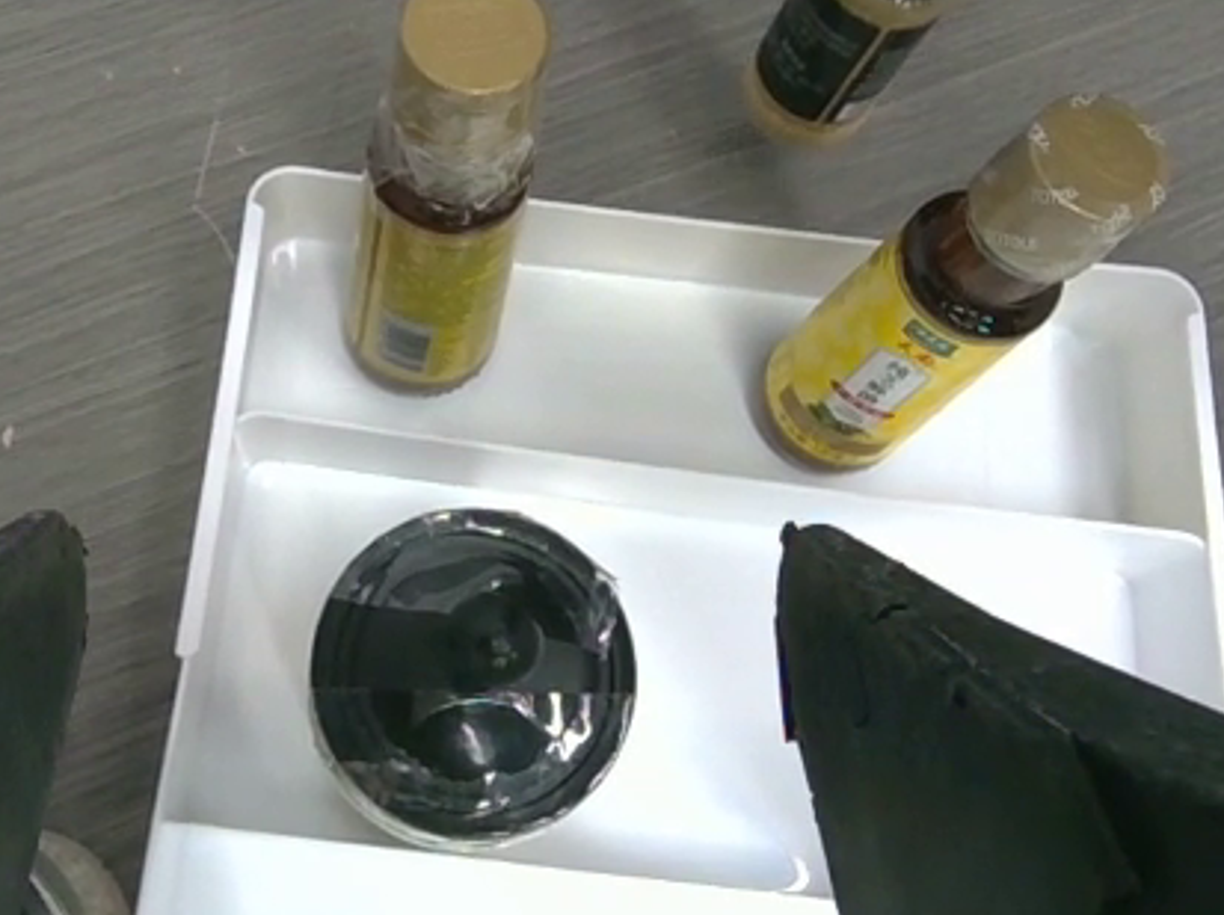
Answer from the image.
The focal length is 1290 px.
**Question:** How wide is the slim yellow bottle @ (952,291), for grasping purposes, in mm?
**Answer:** ~35 millimeters

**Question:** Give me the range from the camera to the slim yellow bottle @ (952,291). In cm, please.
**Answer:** ~27.6 centimeters

